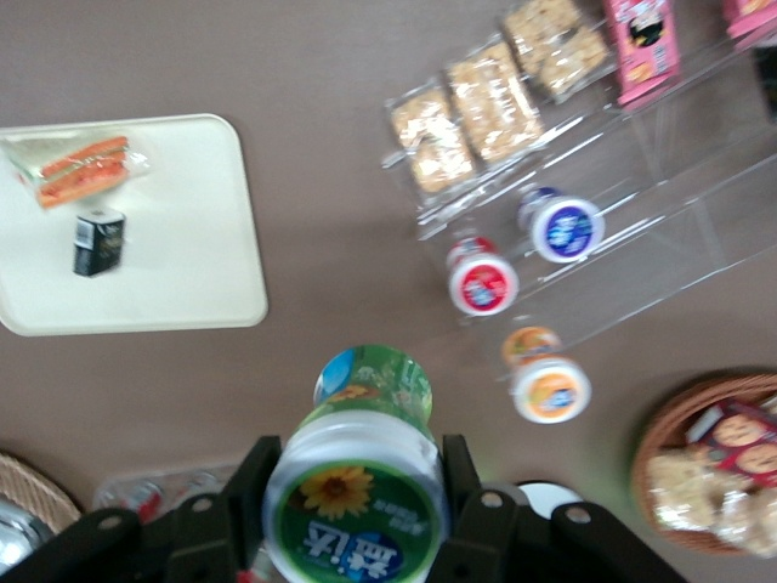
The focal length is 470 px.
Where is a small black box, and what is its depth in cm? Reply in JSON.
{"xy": [98, 227], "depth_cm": 54.4}
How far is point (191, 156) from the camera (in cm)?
55.7
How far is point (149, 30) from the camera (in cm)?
51.4
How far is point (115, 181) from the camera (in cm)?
55.3
